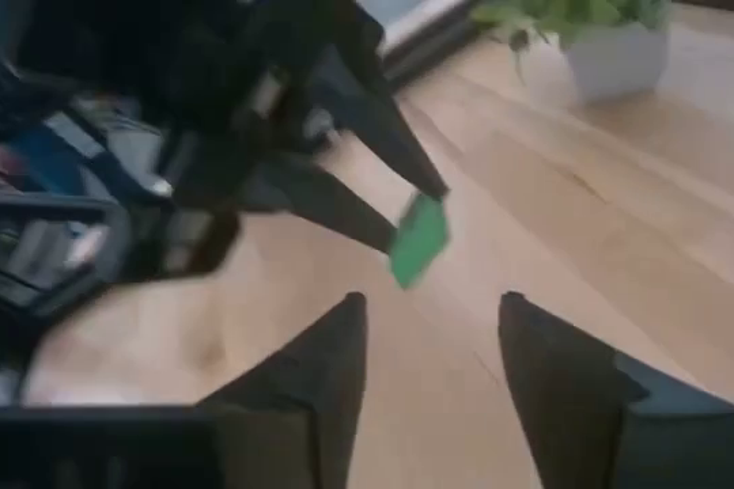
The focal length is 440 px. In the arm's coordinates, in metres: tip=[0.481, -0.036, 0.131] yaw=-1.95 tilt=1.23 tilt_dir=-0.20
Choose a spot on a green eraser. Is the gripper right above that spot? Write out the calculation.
Green eraser: at (422, 238)
Going straight down, the gripper lands at: (563, 487)
Error right in the picture ~ -0.003 m
Error up in the picture ~ 0.027 m
Picture right, in the arm's axes = (cos(yaw), sin(yaw)) = (cos(-1.95), sin(-1.95)) = (-0.370, -0.929)
Picture up, in the arm's axes = (-sin(yaw), cos(yaw)) = (0.929, -0.370)
Move = error right * picture right + error up * picture up = -0.003 * (-0.370, -0.929) + 0.027 * (0.929, -0.370) = (0.026, -0.007) m
Target = tip + move = (0.481, -0.036) + (0.026, -0.007) = (0.507, -0.043) m
Length of the move = sqrt(0.026**2 + (-0.007)**2) = 0.027 m
Lined up (within 0.02 m)? 0.027 >= 0.02, so no
